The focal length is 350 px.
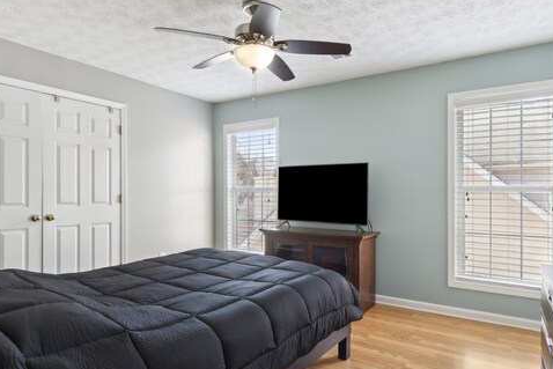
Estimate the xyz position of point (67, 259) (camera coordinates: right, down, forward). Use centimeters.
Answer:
(-212, 77, 367)

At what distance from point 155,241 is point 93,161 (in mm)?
1233

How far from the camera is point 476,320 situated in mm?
3304

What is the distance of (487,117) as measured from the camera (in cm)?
338

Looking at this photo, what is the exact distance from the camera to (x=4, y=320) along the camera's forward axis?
3.86 feet

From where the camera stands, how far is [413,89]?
3.78m

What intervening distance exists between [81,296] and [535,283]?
11.8 feet

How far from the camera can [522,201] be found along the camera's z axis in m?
3.20

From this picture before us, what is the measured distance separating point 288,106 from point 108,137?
2.20 meters

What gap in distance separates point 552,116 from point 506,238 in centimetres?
117

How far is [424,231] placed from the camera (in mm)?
3646

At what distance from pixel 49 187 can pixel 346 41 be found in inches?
124

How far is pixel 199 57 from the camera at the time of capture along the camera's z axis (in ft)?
11.9

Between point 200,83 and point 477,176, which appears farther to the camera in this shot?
point 200,83

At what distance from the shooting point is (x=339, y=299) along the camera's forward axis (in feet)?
7.89

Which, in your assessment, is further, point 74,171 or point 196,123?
point 196,123

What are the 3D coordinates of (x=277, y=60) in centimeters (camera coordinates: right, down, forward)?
(1, -95, 279)

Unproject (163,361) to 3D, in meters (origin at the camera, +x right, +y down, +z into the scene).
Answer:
(-0.41, 0.64, 1.28)

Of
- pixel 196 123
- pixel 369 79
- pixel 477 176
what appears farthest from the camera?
pixel 196 123

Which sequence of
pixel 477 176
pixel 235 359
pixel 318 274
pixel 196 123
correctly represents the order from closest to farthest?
pixel 235 359 → pixel 318 274 → pixel 477 176 → pixel 196 123

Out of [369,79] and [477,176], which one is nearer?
[477,176]

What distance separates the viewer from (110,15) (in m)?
2.83

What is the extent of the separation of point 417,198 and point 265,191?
81.5 inches
